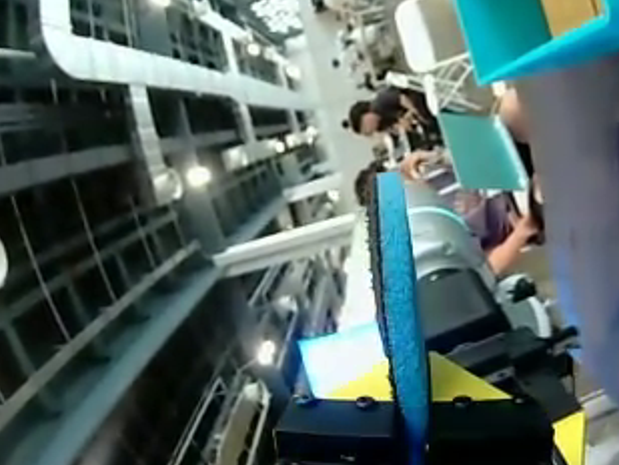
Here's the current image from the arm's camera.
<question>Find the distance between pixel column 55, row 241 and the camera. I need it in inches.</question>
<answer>167.1 in</answer>
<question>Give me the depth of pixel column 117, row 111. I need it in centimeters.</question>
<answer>535.4 cm</answer>
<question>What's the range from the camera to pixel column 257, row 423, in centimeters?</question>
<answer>607.5 cm</answer>
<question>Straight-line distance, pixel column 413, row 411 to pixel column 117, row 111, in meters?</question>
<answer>6.190 m</answer>
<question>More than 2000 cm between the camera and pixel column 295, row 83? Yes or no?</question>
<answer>No</answer>
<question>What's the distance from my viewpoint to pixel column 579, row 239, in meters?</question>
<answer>0.637 m</answer>
